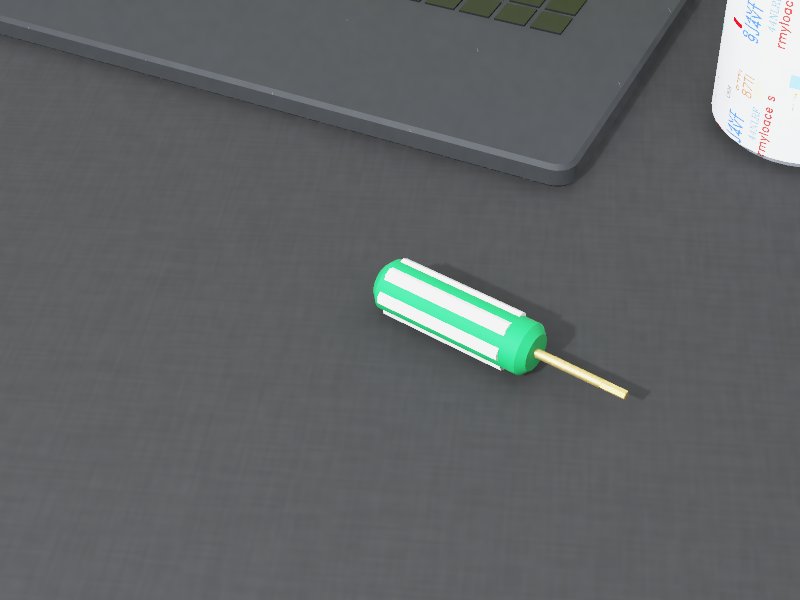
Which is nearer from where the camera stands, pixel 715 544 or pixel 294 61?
pixel 715 544

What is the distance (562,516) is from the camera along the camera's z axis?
17.34 inches

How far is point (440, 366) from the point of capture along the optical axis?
49.4 cm

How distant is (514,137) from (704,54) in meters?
0.128

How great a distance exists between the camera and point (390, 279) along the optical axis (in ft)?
1.639

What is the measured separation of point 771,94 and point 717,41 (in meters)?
0.108

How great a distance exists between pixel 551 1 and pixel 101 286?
0.899 feet

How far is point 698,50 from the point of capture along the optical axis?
64.6 cm

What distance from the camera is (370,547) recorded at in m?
0.434

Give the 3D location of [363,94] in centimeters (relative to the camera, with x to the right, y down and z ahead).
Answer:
(-1.7, -9.4, 60.6)

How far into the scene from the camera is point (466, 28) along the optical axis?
2.118 ft

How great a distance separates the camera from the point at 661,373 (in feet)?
1.599

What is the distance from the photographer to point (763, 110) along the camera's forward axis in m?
0.560

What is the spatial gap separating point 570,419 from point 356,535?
0.090m

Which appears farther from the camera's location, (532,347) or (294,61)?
(294,61)

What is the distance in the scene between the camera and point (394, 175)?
22.85 inches

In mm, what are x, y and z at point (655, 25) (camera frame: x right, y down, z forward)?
(124, -133, 642)

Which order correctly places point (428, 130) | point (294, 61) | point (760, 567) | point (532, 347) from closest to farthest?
point (760, 567), point (532, 347), point (428, 130), point (294, 61)

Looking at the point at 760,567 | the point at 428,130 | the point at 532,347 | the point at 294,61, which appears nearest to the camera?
the point at 760,567

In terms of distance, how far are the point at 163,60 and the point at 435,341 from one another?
224 millimetres

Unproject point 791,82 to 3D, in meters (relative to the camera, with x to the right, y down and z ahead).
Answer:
(0.161, -0.089, 0.544)

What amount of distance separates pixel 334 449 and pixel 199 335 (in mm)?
80

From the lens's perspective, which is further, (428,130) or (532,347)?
(428,130)
